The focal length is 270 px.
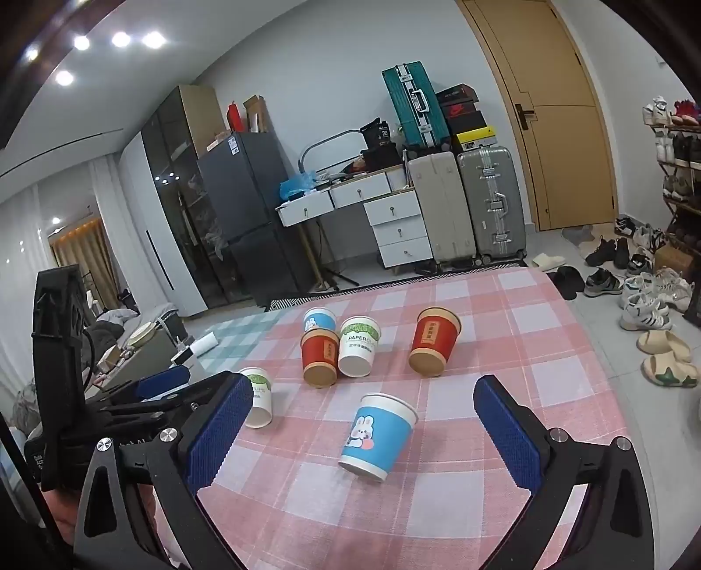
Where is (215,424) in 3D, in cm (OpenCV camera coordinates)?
(-5.1, 4.2, 7.7)

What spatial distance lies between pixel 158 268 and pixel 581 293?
151.52 inches

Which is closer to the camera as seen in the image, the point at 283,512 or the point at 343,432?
the point at 283,512

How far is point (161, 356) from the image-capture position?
3.126 ft

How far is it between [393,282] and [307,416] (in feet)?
5.10

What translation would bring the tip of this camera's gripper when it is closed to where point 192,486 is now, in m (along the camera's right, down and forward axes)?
(-0.053, 0.019, -0.074)

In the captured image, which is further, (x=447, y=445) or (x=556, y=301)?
(x=556, y=301)

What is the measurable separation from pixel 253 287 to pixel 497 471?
2.29m

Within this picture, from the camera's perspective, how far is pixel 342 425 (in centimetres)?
34.6

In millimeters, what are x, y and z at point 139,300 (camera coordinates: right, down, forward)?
(-2595, -38, 2345)

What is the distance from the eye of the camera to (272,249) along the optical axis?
1981mm

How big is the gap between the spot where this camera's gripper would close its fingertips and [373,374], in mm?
302

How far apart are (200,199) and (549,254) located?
9.450 ft

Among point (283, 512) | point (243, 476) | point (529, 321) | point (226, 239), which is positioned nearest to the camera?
point (283, 512)

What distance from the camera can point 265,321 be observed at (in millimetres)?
1000

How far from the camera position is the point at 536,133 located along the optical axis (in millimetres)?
1468

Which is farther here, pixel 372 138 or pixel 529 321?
pixel 372 138

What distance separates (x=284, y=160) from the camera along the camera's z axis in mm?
2079

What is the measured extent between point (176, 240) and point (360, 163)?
6.730 feet

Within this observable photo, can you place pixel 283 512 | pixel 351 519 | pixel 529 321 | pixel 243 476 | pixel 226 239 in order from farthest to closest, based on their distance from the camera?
pixel 226 239 → pixel 529 321 → pixel 243 476 → pixel 283 512 → pixel 351 519

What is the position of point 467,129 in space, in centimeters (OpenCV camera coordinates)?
(67.8, -111.7, 136.6)

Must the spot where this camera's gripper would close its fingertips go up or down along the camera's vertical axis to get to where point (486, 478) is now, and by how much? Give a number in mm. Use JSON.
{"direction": "down", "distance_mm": 141}

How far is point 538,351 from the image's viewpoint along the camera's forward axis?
13.02 inches

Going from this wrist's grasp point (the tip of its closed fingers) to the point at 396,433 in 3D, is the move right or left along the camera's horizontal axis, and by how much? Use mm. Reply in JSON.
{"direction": "right", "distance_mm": 35}

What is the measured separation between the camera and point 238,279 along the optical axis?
7.737ft

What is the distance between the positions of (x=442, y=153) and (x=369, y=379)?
4.901 feet

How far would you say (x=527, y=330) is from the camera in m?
0.38
